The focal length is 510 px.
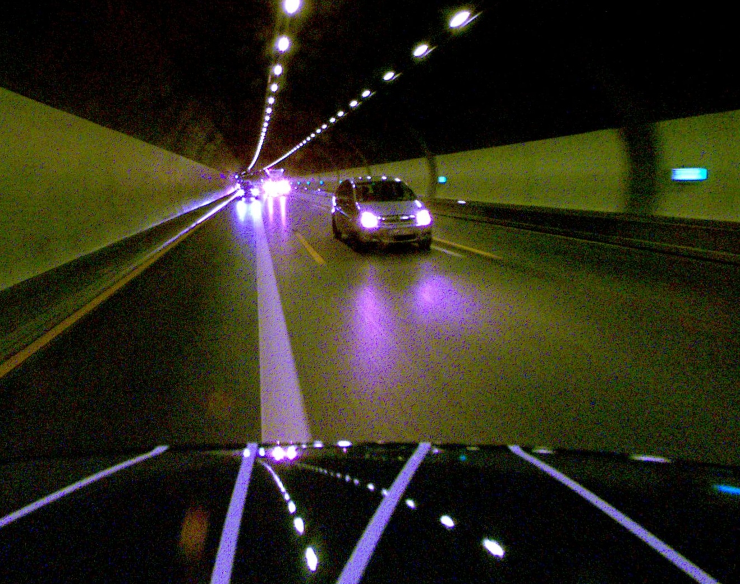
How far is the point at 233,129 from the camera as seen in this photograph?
37.7 m

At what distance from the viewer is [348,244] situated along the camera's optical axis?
1295 centimetres

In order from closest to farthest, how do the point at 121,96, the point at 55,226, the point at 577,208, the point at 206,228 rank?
1. the point at 55,226
2. the point at 121,96
3. the point at 206,228
4. the point at 577,208

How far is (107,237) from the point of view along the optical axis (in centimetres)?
1153

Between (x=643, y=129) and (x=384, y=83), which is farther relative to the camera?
(x=384, y=83)

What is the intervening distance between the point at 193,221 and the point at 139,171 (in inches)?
193

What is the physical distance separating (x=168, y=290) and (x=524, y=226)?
10.7 metres

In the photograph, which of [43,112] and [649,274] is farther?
[649,274]

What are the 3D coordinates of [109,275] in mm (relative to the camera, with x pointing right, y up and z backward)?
(-4685, 205, -8517)

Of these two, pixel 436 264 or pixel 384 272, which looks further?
pixel 436 264

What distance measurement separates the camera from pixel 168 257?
11.1m

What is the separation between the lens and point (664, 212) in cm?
1821

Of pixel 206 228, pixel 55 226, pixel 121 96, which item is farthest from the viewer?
pixel 206 228

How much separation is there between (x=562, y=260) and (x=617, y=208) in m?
11.1

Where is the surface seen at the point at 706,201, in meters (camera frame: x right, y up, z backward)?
(9.21, 2.76, -16.86)

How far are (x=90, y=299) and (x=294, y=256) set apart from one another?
5.02 meters

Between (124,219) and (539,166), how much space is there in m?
18.9

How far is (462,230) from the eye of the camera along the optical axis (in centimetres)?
1598

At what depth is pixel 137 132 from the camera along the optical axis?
1411 centimetres

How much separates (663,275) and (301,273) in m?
5.60

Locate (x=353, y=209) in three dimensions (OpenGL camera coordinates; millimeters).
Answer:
(-480, 1987, -12625)

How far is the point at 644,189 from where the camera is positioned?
19.1m

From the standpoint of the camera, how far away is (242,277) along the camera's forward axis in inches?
350
